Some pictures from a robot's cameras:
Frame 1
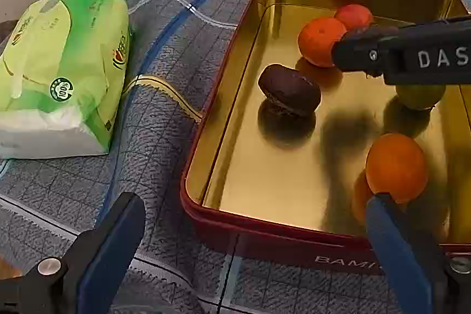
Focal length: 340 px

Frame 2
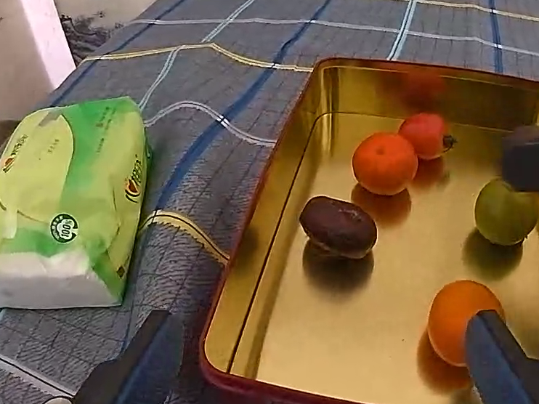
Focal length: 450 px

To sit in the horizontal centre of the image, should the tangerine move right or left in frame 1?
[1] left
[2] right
1
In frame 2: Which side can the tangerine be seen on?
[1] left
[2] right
2
